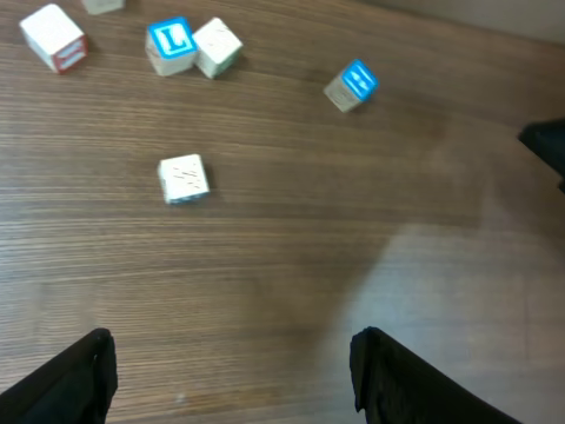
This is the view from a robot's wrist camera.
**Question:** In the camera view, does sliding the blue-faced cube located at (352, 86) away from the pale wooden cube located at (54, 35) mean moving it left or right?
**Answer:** right

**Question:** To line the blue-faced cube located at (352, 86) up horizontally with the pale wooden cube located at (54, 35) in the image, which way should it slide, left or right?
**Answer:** left

